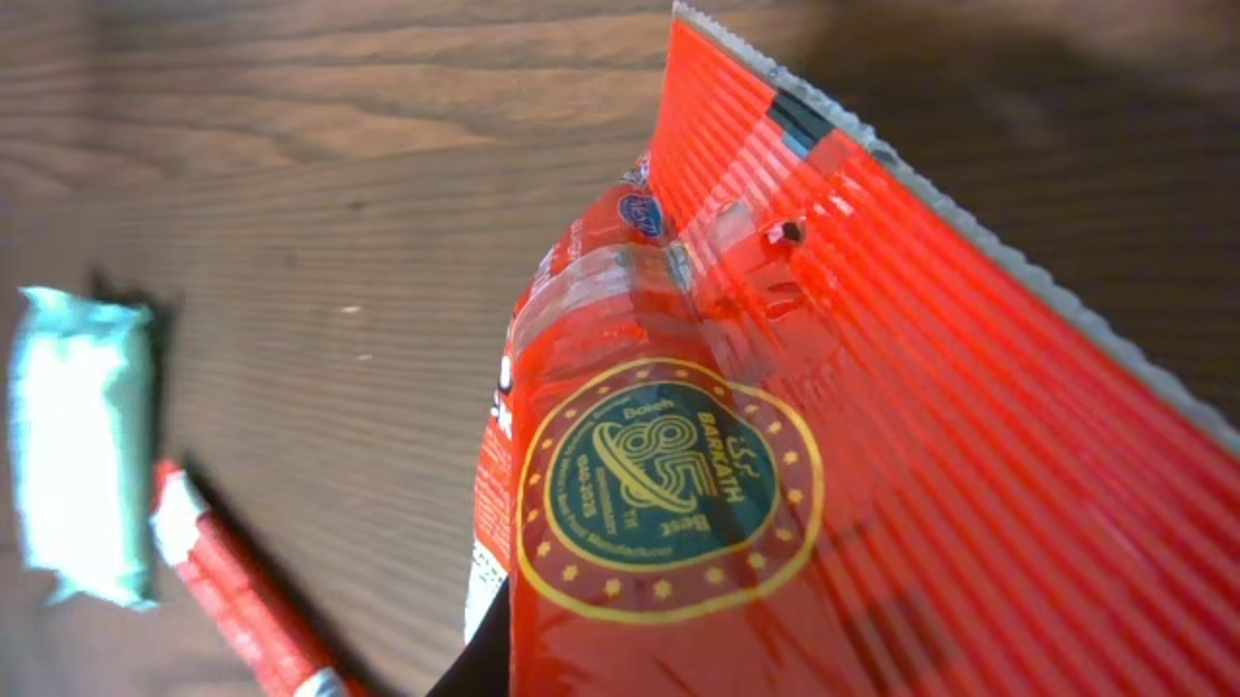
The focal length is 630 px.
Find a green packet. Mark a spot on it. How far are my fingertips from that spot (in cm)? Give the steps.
Where the fingertips would meet: at (613, 576), depth ≈ 9.5 cm
Green packet: at (80, 376), depth ≈ 24.7 cm
Forward = object depth − fingertip depth = 24.7 − 9.5 = 15.2 cm
Right of the fingertips ≈ -21.2 cm
Down from the fingertips ≈ -2.3 cm
Straight-line distance = √(forward² + right² + down²) = √(15.2² + (-21.2)² + (-2.3)²) = 26.2 cm
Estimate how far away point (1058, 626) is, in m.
0.06
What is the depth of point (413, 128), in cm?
20.3
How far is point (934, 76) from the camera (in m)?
0.13
